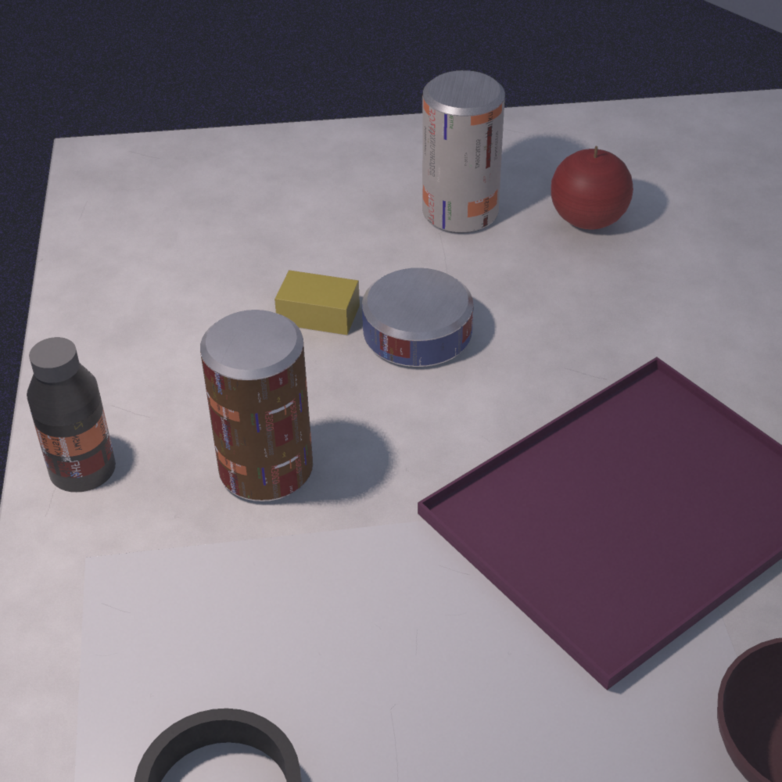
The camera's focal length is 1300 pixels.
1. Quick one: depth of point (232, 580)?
approx. 84.4 cm
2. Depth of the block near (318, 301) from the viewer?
approx. 100.6 cm
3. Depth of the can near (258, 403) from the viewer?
approx. 82.5 cm
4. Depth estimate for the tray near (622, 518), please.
approx. 87.4 cm
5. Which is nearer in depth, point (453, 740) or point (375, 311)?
point (453, 740)
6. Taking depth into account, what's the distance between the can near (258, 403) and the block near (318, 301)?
approx. 19.9 cm
